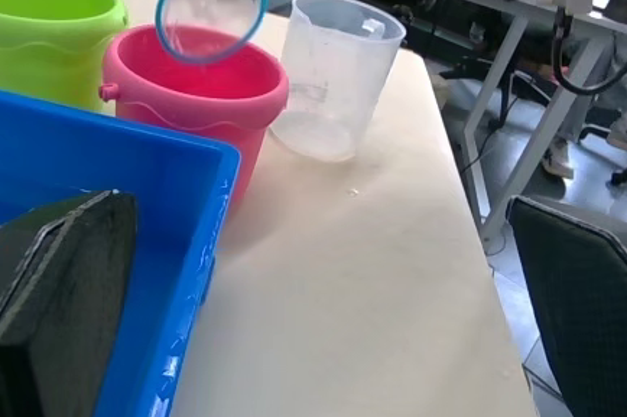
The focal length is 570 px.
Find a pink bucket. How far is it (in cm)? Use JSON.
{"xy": [182, 103], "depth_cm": 29.4}
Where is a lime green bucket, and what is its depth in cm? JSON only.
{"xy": [35, 26], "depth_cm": 32.1}
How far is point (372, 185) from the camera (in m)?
0.428
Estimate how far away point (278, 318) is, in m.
0.291
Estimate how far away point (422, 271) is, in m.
0.353
